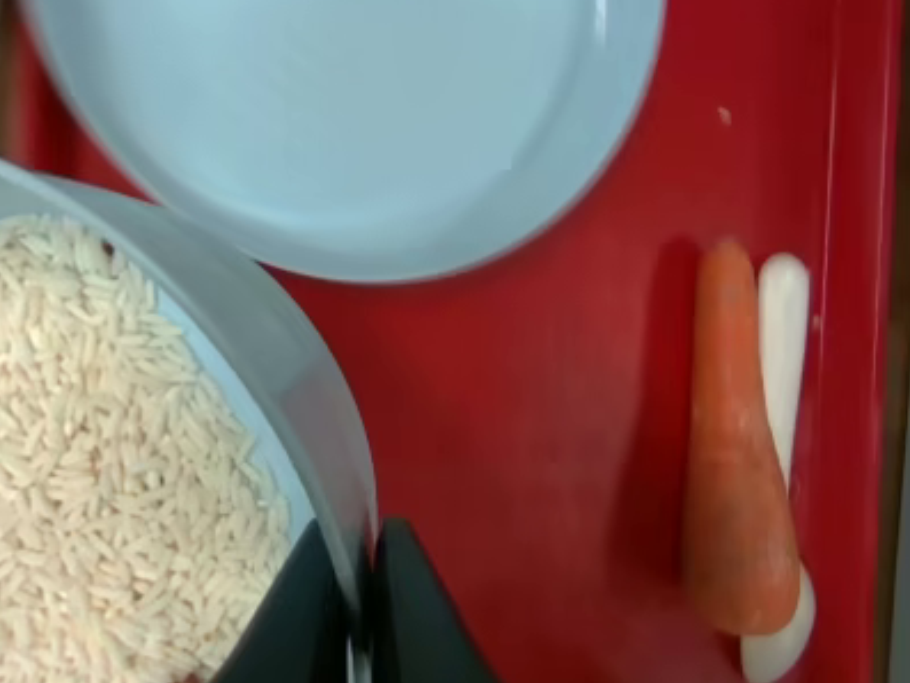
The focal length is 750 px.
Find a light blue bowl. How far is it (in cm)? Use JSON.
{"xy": [351, 49], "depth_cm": 22.4}
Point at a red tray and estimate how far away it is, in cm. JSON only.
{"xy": [514, 360], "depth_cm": 24.7}
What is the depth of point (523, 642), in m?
0.25
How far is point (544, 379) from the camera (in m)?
0.25
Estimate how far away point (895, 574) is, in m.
0.30
